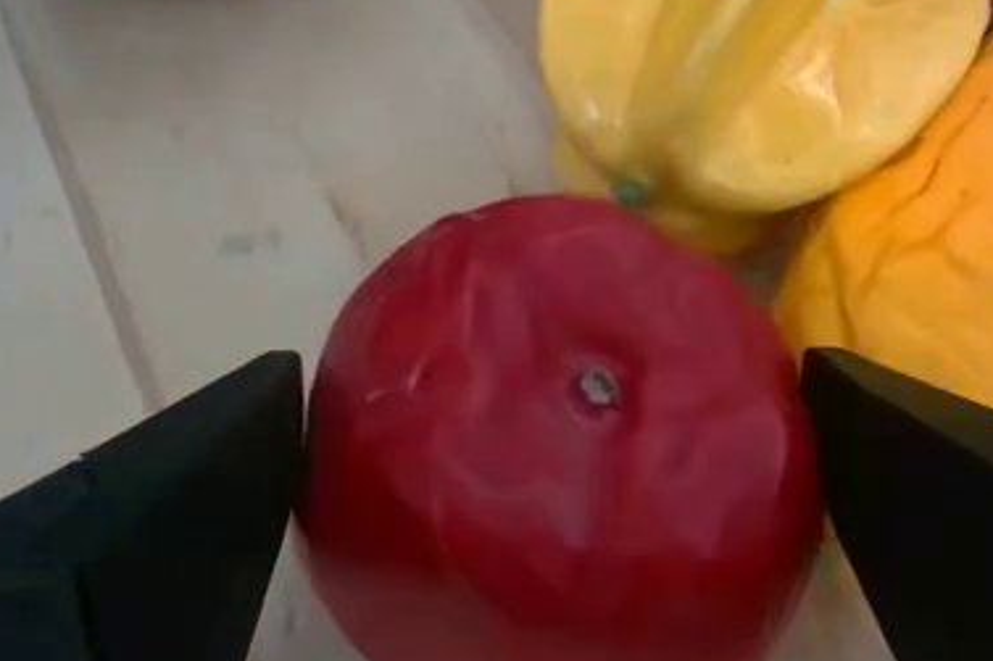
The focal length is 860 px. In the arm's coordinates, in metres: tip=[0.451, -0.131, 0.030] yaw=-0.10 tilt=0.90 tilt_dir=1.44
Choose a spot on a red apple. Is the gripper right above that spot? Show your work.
Red apple: at (564, 414)
Spot straight below the gripper: (564, 388)
Error right in the image ≈ -0.003 m
Error up in the image ≈ -0.011 m
Image right, in the arm's axes = (cos(yaw), sin(yaw)) = (cos(-0.10), sin(-0.10)) = (0.995, -0.100)
Image up, in the arm's axes = (-sin(yaw), cos(yaw)) = (0.100, 0.995)
Move = error right × image right + error up × image up = -0.003 × (0.995, -0.100) + (-0.011) × (0.100, 0.995) = (-0.004, -0.011) m
New position = tip + move = (0.451, -0.131) + (-0.004, -0.011) = (0.447, -0.142) m
Length of the move = √((-0.004)² + (-0.011)²) = 0.012 m
Lined up (within 0.02 m)? 0.012 < 0.02, so yes
